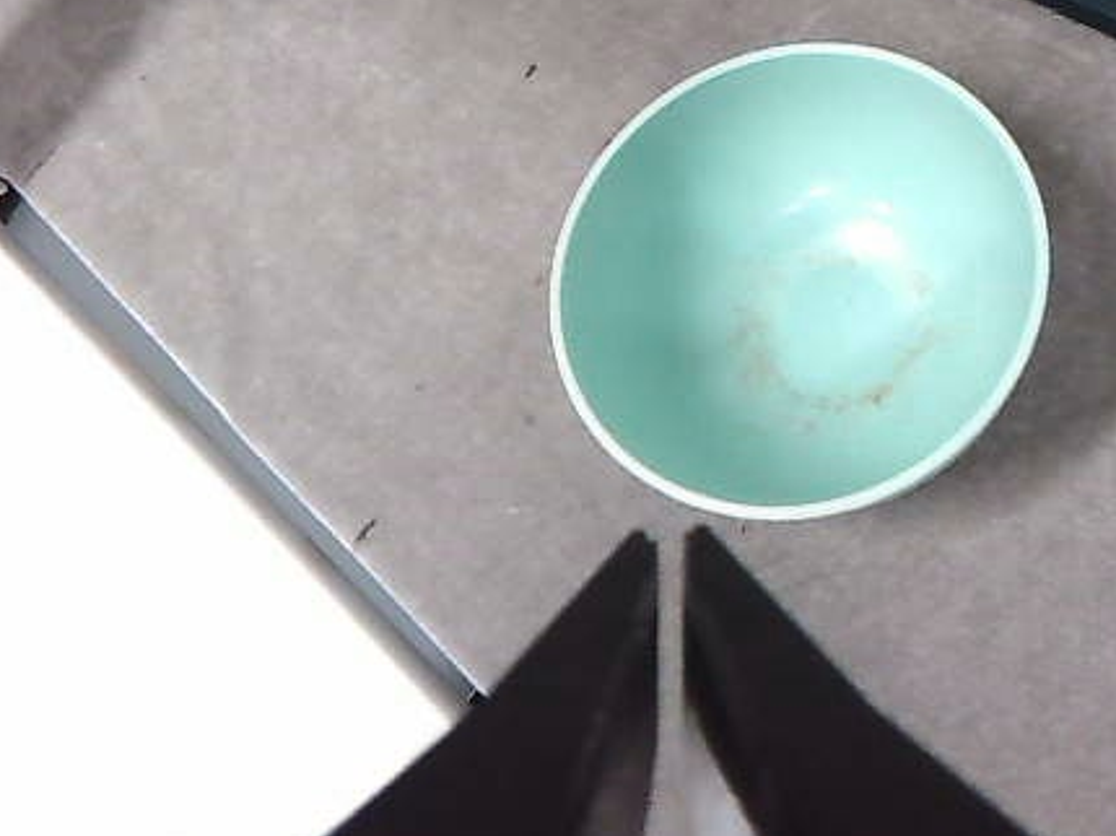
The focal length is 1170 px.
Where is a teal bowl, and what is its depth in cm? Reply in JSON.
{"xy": [803, 263], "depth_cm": 33.2}
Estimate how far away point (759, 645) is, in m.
0.094
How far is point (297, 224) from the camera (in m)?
0.406
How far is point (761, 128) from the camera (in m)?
0.315
